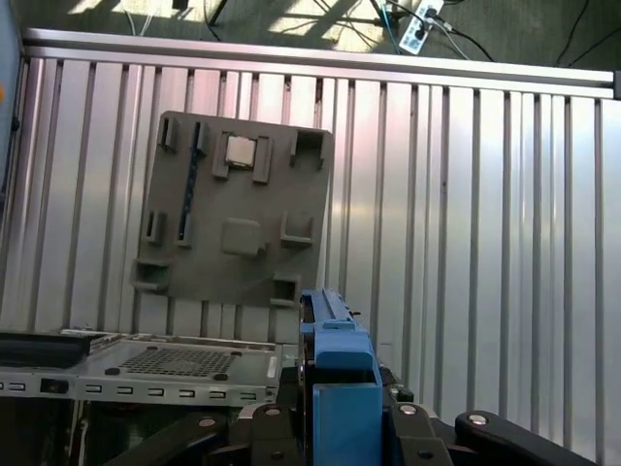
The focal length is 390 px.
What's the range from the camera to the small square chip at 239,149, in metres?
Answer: 0.449 metres
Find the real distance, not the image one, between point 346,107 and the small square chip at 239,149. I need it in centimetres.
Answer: 14.5 centimetres
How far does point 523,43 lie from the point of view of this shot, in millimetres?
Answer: 1395 millimetres
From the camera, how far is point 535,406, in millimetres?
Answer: 458 millimetres
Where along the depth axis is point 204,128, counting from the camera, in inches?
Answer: 17.3 inches
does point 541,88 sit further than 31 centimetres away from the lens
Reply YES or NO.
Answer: YES
